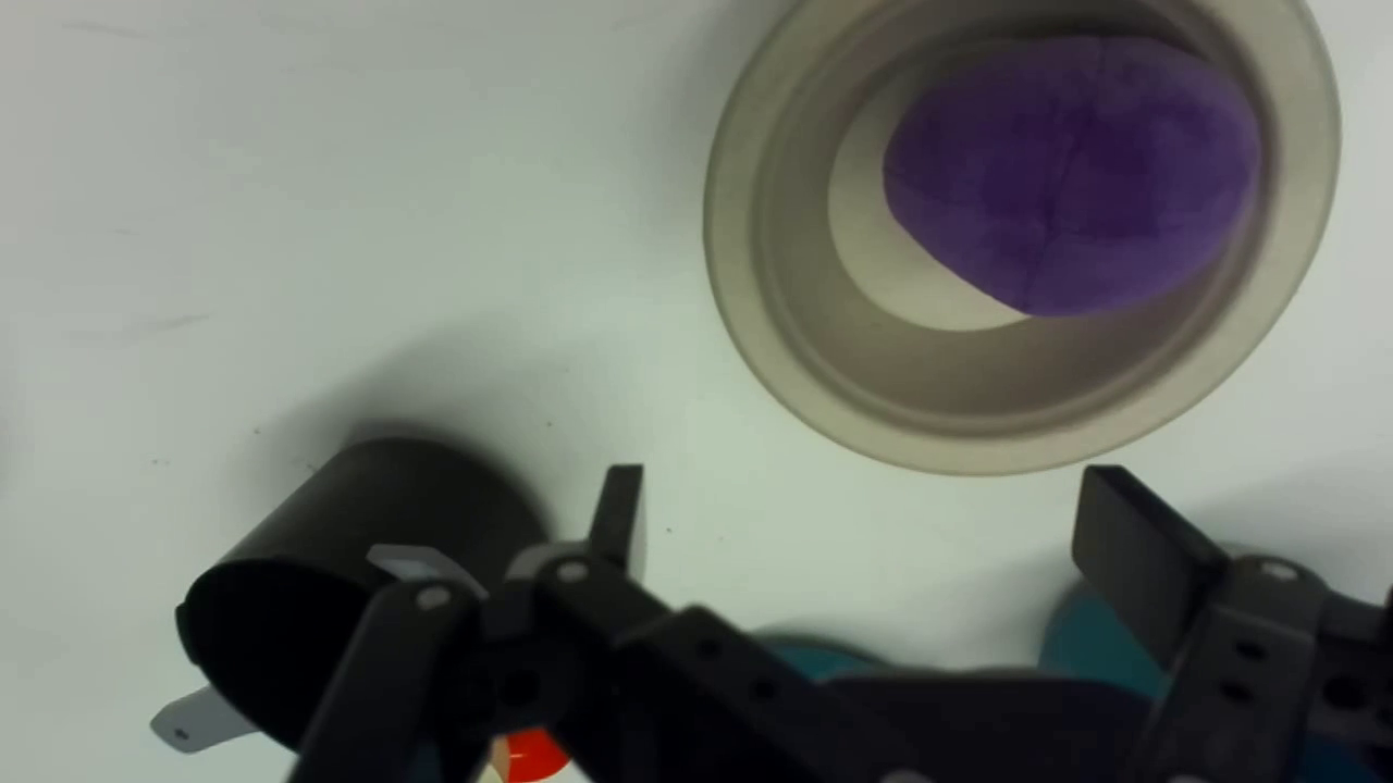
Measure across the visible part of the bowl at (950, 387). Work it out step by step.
Real span ≈ 15.9 cm
Edge pixels: (705, 237), (1320, 237)
Span in the image = 1320 - 705 = 615 px
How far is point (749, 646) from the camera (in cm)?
9.3
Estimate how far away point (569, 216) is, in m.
0.271
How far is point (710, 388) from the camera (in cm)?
29.9
